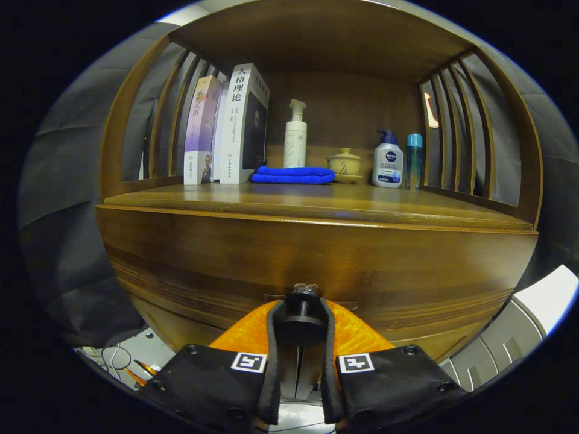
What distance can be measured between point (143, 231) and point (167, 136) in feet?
0.786

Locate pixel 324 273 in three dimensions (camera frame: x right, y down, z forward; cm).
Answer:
(2.4, 4.5, 13.1)

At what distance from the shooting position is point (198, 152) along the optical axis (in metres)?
0.281

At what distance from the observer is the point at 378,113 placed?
15.63 inches

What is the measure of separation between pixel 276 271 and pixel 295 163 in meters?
0.275

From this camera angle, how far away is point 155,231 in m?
0.144

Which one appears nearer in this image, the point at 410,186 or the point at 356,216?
the point at 356,216

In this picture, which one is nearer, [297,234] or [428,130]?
[297,234]

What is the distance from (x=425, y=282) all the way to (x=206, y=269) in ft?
0.576

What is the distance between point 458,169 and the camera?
257 millimetres

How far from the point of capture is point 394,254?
4.69 inches

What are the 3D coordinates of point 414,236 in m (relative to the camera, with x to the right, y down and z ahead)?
(0.084, 0.015, 0.114)

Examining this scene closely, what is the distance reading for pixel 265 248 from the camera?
0.434 ft

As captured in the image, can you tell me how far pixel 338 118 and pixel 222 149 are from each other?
303mm

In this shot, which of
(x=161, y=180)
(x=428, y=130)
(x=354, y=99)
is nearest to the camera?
(x=161, y=180)

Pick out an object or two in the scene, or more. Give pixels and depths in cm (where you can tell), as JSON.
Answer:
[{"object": "white lotion bottle", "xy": [388, 160], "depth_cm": 34.3}, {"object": "slim blue bottle", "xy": [413, 160], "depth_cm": 33.7}, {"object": "countertop stand books", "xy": [229, 123], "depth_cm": 27.2}, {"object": "white pump bottle", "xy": [296, 135], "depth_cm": 34.8}, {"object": "dark round knob", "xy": [301, 316]}, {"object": "small lidded teapot", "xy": [345, 163], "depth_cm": 35.7}]

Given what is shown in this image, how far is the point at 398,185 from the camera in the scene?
35.4 cm

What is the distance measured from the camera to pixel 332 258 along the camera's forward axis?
0.417 ft
